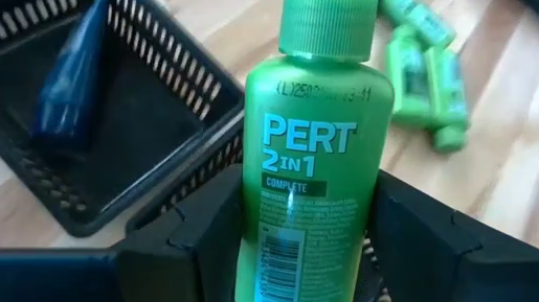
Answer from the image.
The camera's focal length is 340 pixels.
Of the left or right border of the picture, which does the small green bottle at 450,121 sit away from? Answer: left
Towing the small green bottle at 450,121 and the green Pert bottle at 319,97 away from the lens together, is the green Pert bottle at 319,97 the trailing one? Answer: yes
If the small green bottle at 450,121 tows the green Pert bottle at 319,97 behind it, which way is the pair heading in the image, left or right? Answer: right
